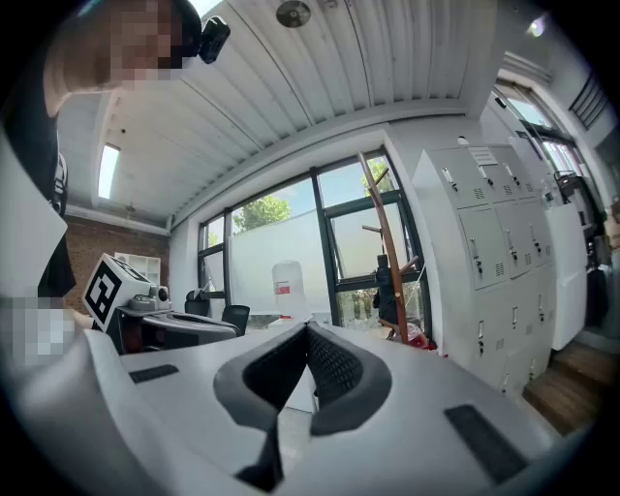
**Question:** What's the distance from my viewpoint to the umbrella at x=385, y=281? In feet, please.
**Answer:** Roughly 1.6 feet from the viewpoint.

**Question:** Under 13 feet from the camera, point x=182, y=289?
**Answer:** yes

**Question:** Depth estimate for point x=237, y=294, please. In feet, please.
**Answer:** Roughly 6.7 feet from the viewpoint.

